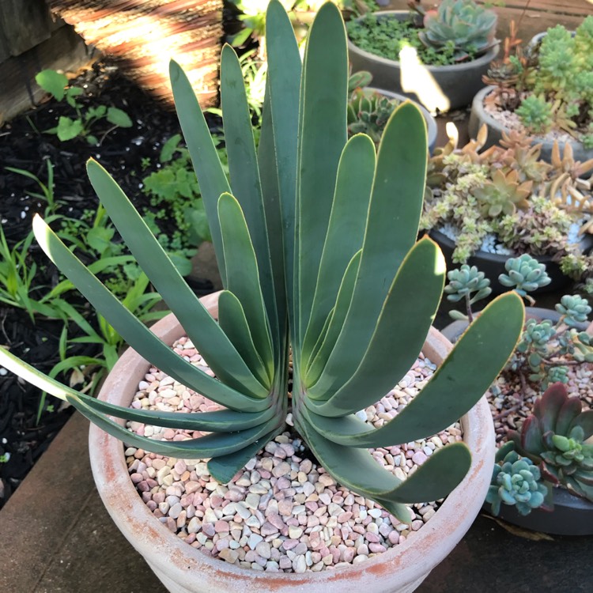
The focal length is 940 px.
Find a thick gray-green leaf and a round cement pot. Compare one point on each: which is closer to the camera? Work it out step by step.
Thick gray-green leaf: pixel (247, 171), depth ~ 73.9 cm
Round cement pot: pixel (443, 75), depth ~ 148.5 cm
Compare the depths: 73.9 < 148.5
Closer: thick gray-green leaf
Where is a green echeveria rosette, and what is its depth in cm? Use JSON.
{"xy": [516, 485], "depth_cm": 83.5}
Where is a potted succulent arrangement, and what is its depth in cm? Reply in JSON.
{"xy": [378, 109], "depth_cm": 116.2}
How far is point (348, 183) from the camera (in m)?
0.673
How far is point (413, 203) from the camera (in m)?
0.596
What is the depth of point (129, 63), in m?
1.300
